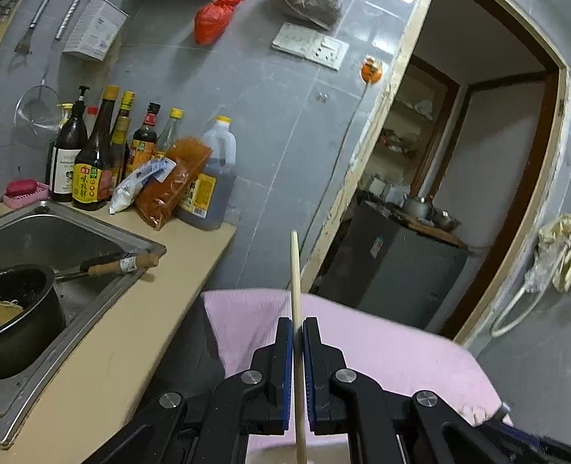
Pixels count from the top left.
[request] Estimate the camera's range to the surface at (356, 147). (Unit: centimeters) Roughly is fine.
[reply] 61
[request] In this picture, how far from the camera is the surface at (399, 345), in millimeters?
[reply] 394
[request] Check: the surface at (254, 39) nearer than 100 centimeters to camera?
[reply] yes
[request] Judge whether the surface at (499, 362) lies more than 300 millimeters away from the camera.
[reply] yes
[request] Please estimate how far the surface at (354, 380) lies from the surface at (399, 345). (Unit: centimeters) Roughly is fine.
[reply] 40
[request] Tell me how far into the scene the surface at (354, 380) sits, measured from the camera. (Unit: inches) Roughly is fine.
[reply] 3
